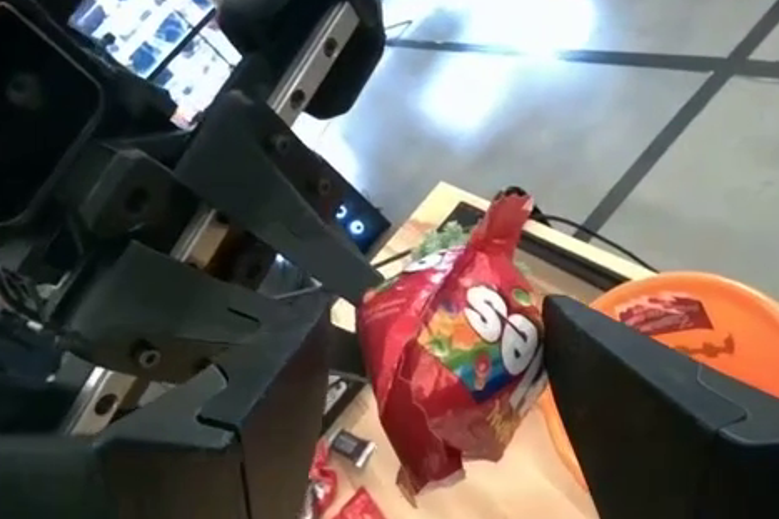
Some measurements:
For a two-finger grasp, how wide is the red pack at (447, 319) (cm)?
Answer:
3.5 centimetres.
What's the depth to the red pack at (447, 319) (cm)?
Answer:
10.2 centimetres.
